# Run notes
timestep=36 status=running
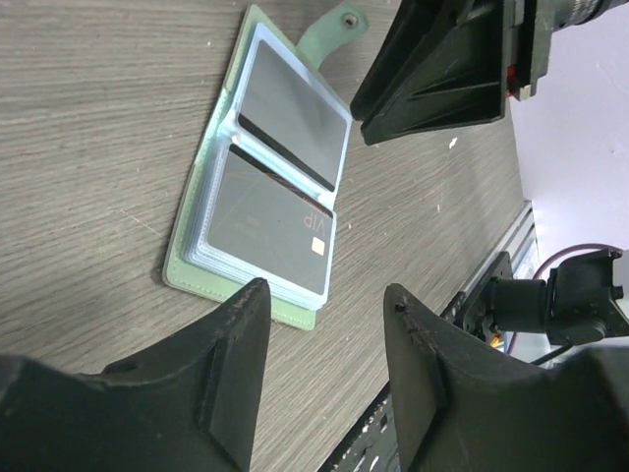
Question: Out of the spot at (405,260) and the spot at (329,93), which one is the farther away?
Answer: the spot at (405,260)

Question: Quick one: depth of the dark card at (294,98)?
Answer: ~248 millimeters

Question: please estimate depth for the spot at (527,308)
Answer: ~462 millimeters

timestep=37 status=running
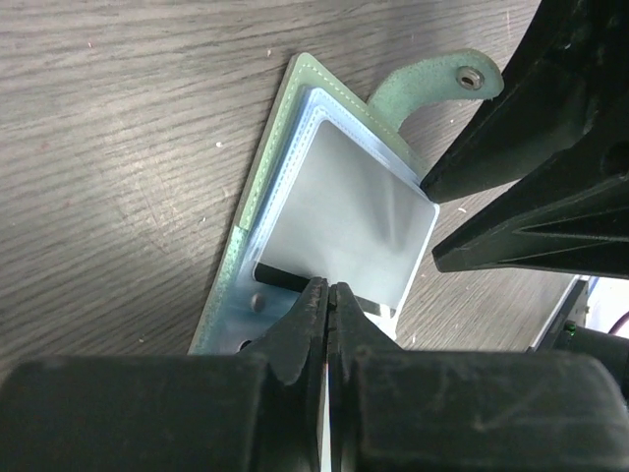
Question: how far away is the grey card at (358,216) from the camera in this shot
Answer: ~159 millimeters

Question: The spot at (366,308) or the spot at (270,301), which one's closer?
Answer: the spot at (270,301)

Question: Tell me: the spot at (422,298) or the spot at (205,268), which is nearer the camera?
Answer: the spot at (205,268)

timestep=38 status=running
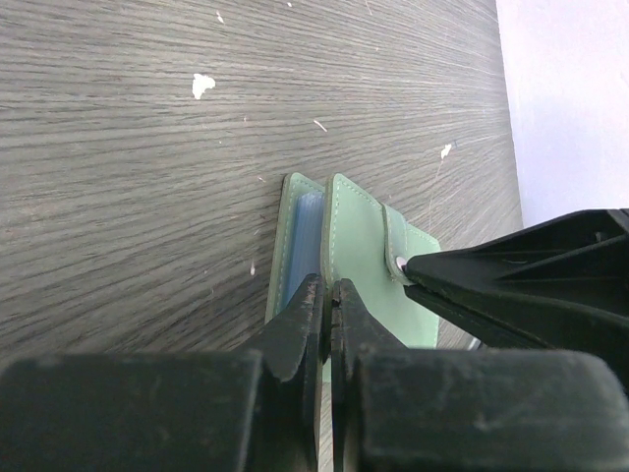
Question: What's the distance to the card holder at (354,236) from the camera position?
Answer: ~160 millimeters

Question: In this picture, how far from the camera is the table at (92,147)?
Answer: ~108 millimeters

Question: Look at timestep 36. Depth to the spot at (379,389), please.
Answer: ~319 millimeters

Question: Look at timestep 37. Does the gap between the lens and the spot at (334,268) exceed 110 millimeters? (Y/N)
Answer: Y

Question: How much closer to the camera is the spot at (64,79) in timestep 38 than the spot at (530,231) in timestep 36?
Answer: 610 millimeters

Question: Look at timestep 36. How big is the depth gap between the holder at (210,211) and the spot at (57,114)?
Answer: ~33 millimeters

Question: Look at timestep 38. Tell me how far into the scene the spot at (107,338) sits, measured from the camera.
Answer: ~107 millimeters

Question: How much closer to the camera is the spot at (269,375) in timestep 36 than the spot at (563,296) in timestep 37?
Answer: 206 millimeters

